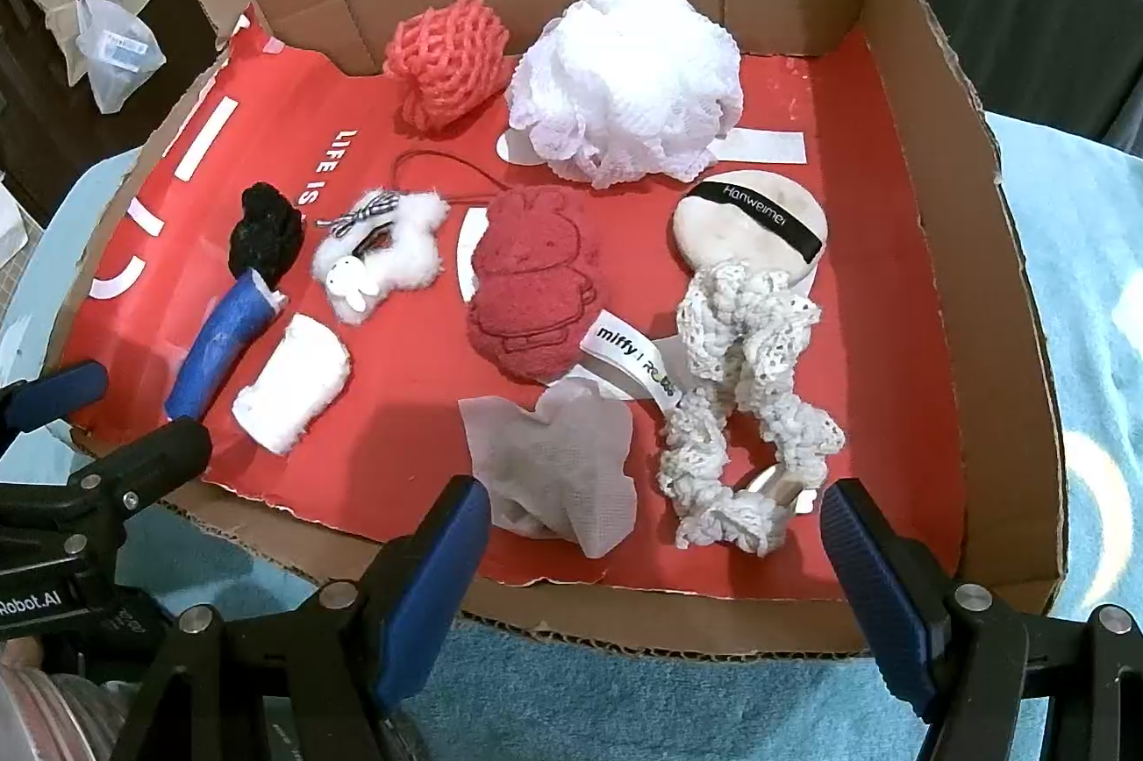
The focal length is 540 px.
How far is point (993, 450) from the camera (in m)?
0.10
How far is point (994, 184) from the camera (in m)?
0.11
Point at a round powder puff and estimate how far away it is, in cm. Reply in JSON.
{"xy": [748, 222], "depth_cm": 18.2}
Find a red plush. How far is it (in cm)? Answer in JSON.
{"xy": [525, 284], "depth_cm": 15.3}
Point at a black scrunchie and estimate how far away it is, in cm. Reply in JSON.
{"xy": [261, 231], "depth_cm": 18.2}
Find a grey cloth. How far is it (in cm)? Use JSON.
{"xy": [560, 459], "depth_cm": 13.6}
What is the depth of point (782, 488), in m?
0.14
